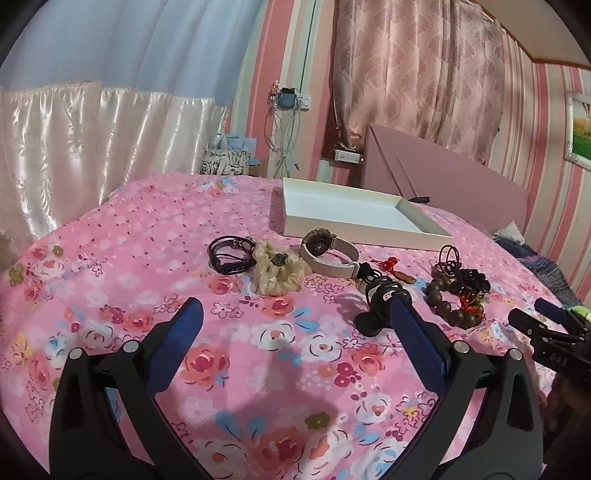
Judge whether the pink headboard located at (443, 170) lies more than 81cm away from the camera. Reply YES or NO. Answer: YES
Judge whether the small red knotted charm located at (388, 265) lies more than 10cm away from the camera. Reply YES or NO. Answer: YES
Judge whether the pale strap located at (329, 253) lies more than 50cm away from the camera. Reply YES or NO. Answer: NO
